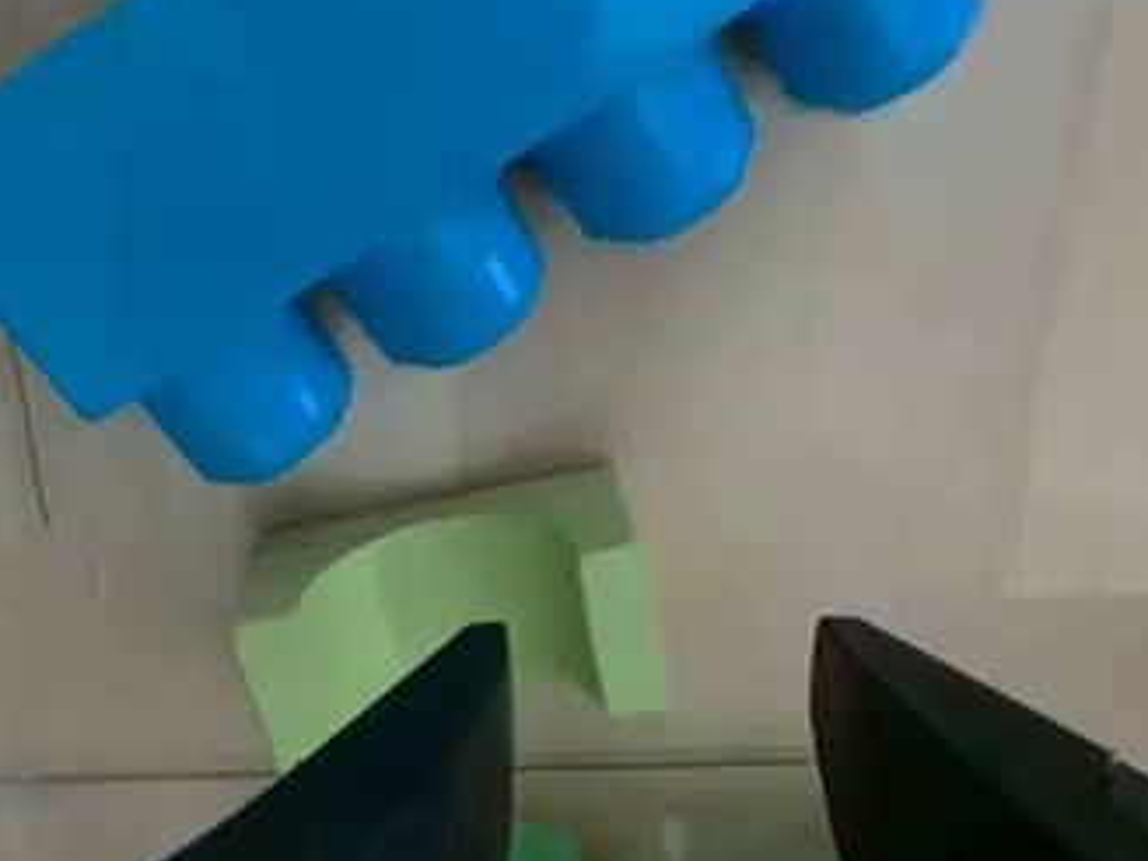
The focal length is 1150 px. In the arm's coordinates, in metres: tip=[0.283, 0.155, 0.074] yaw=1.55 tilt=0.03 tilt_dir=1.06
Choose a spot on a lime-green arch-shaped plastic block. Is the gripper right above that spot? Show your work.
Lime-green arch-shaped plastic block: at (519, 554)
Spot straight below the gripper: (606, 424)
Offset right in the picture ~ -0.015 m
Offset up in the picture ~ -0.018 m
Picture right, in the arm's axes = (cos(yaw), sin(yaw)) = (cos(1.55), sin(1.55)) = (0.021, 1.000)
Picture up, in the arm's axes = (-sin(yaw), cos(yaw)) = (-1.000, 0.021)
Move = offset right * picture right + offset up * picture up = -0.015 * (0.021, 1.000) + (-0.018) * (-1.000, 0.021) = (0.018, -0.015) m
Target = tip + move = (0.283, 0.155) + (0.018, -0.015) = (0.301, 0.140) m
Length of the move = sqrt(0.018**2 + (-0.015)**2) = 0.023 m
Lined up (within 0.02 m)? 0.023 >= 0.02, so no
